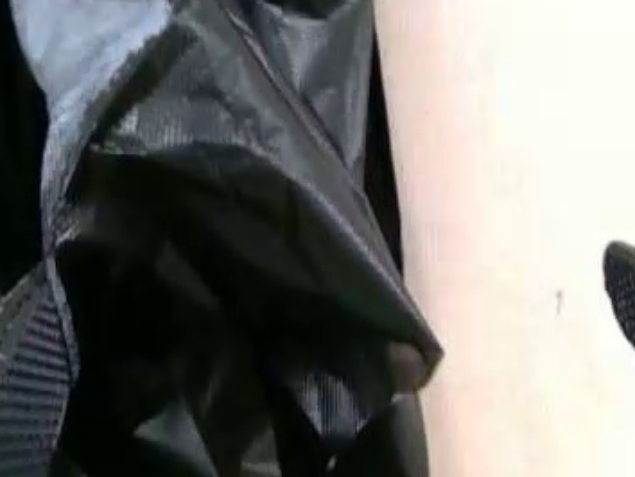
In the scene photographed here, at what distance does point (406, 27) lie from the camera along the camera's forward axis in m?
0.24

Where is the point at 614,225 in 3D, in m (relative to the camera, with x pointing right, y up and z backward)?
(0.136, 0.005, -0.278)

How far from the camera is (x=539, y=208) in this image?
276 mm

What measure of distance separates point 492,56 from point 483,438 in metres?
0.16

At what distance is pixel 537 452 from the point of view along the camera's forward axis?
33.1 cm

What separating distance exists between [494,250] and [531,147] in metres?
0.04

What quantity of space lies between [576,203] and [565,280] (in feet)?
0.10

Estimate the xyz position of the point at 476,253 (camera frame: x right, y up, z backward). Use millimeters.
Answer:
(75, -5, -285)

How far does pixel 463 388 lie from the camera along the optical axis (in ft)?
1.03

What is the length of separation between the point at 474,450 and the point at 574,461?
2.18 inches

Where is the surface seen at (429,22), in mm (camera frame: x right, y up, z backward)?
(46, 67, -245)

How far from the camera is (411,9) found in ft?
0.80

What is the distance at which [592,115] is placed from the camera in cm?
25.9

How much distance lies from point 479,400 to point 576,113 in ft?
0.41

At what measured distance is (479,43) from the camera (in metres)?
0.25

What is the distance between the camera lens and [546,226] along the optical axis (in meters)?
0.28

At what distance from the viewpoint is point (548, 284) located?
0.29 meters

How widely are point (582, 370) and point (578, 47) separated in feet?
0.42
